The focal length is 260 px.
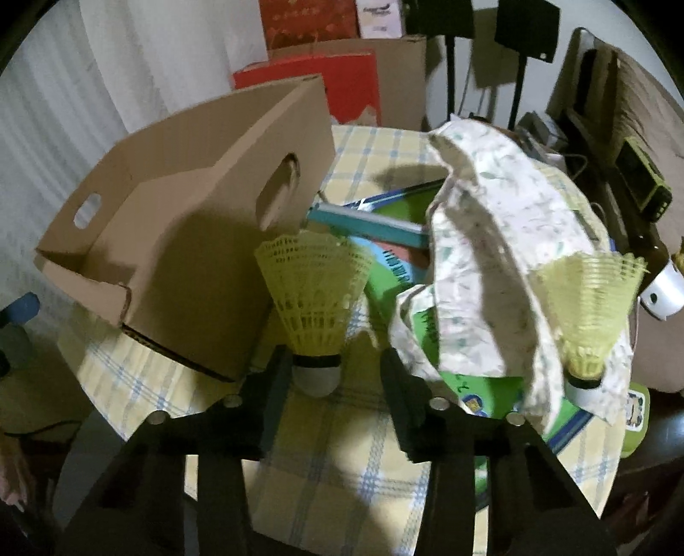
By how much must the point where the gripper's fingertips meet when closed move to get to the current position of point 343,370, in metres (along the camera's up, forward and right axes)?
(-0.013, 0.015, 0.004)

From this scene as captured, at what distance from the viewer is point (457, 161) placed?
4.96 inches

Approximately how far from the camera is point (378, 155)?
0.816 feet

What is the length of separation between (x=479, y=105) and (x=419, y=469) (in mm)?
1073

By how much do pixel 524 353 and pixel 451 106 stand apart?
0.814 meters

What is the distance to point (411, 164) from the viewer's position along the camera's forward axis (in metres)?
0.235

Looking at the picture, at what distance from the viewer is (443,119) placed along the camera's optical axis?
81.1cm

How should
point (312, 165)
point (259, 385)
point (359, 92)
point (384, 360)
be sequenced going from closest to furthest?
point (259, 385), point (384, 360), point (312, 165), point (359, 92)

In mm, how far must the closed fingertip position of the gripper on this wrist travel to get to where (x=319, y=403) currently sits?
32

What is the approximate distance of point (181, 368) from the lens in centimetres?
15.5

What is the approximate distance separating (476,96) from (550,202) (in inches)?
36.08

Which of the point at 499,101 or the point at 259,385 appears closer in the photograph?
the point at 259,385

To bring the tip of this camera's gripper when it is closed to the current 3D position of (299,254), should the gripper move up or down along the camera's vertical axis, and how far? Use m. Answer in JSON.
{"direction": "up", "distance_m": 0.050}

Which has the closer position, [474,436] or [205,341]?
[474,436]

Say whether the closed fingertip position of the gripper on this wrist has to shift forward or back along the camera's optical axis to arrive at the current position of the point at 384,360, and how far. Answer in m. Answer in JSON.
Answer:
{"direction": "back", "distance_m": 0.023}

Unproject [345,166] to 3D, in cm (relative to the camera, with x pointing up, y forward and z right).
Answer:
(11.7, 24.4, 1.0)

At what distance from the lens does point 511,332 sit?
0.343ft

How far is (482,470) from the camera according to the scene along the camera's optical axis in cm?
9.1

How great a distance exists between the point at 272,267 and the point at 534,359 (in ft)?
0.451

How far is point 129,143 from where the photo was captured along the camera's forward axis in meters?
0.260

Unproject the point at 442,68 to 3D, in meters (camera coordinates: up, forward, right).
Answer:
(0.754, 0.633, 0.376)

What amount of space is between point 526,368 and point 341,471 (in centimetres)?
10.7

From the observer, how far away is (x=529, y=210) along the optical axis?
12.4 centimetres

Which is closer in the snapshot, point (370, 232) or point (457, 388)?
point (457, 388)

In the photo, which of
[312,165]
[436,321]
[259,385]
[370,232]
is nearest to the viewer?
[259,385]

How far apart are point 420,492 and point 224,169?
0.627 feet

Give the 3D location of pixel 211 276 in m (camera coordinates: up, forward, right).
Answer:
(0.003, 0.114, -0.058)
